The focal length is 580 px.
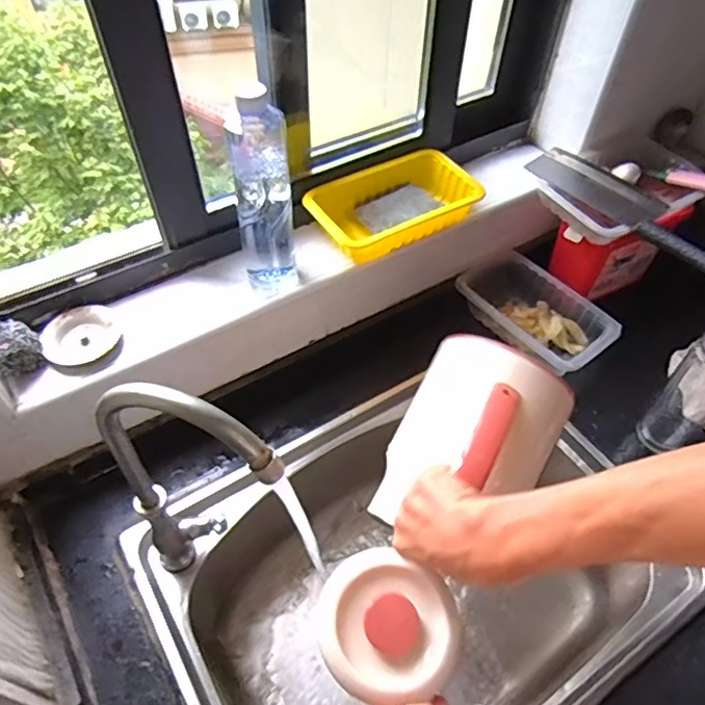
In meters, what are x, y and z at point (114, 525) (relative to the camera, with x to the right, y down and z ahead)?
(-0.275, 0.201, 0.677)

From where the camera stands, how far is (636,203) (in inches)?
29.81

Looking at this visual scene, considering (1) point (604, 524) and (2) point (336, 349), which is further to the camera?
(2) point (336, 349)

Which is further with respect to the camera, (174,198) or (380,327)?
(380,327)

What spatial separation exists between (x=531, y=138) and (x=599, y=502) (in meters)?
0.694

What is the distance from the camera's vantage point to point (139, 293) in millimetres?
680

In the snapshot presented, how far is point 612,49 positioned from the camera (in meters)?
0.729

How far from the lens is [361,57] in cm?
174.1

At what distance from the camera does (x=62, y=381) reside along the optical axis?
610 mm

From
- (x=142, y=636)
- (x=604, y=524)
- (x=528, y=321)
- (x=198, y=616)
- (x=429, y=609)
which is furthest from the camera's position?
(x=528, y=321)

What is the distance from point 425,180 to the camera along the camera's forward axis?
80.6 centimetres

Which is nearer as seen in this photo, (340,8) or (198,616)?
(198,616)

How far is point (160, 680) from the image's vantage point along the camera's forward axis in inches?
22.61

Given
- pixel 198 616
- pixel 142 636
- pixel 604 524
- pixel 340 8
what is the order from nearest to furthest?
pixel 604 524, pixel 142 636, pixel 198 616, pixel 340 8

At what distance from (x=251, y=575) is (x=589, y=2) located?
2.795 feet

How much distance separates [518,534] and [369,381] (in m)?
0.470

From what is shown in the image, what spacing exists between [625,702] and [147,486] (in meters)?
0.504

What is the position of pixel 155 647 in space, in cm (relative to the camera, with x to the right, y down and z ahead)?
(-20.0, 29.9, 59.2)

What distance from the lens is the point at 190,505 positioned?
26.57 inches

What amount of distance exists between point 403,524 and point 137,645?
1.052ft

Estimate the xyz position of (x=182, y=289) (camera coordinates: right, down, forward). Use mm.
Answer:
(-203, -75, 696)

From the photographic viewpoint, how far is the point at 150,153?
1.949 ft

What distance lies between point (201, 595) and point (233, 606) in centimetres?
5.2
